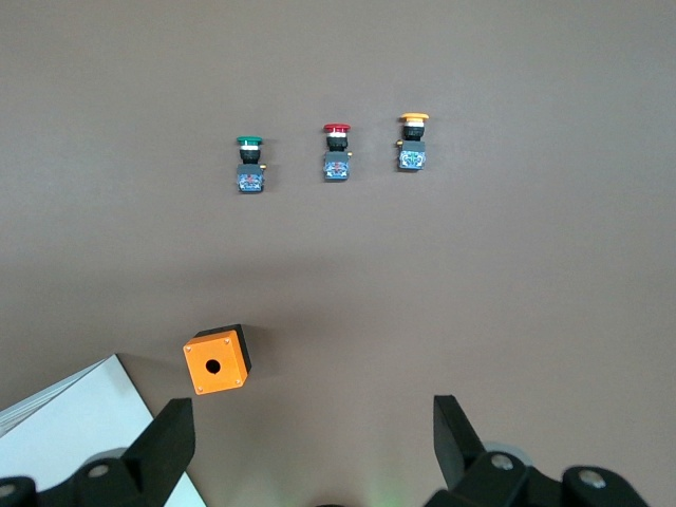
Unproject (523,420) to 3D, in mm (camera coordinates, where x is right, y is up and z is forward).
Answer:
(302, -273, 669)

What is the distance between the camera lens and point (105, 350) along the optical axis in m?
0.654

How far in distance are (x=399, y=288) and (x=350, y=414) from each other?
0.225 m

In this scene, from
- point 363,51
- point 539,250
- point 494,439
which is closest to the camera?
point 363,51

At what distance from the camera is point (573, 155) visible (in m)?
0.602

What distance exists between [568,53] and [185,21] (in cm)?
55.0

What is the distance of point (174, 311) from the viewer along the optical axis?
2.110ft

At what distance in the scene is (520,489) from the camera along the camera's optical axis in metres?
0.095

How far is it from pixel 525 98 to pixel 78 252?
713 millimetres

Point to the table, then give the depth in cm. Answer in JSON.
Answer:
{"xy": [312, 428], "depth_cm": 67.4}

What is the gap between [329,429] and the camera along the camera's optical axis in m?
0.674

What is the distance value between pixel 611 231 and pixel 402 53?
0.413 m

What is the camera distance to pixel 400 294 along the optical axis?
0.637 meters

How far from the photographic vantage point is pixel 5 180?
613mm

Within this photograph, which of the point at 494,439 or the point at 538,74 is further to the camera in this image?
the point at 494,439

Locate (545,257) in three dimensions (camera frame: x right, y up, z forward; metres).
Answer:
(0.316, -0.003, 0.626)

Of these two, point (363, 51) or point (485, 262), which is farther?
point (485, 262)

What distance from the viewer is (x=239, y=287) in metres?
0.637
